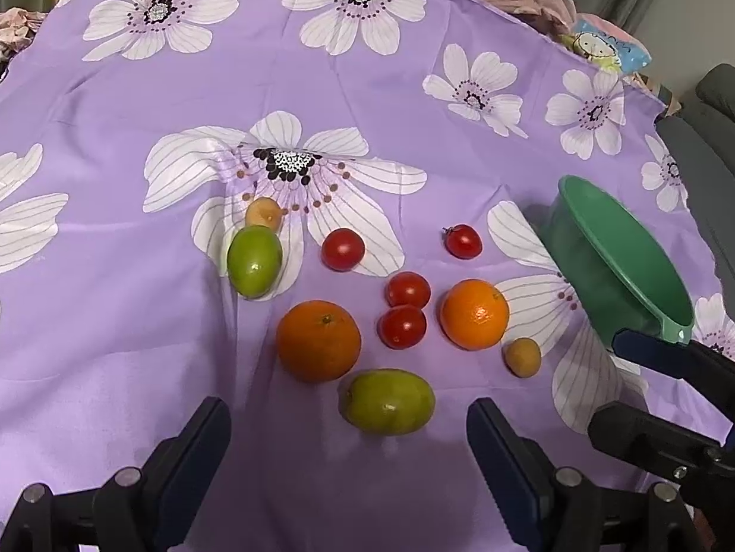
**If the dark orange at [318, 341] slid steadily rightward across the picture while the brighter orange at [475, 314] stayed put, would their side-to-side gap shrink at first?**
Yes.

**Which side of the brighter orange at [475, 314] needs a block so the small tan round fruit at [264, 214] can't slide sideways into it, left or right, from the camera's view?**
Left.

**To avoid crossing, the arm entering from the image's right edge should take which object, the green oval fruit at [387, 401] or the small tan round fruit at [264, 214]?**
The green oval fruit.

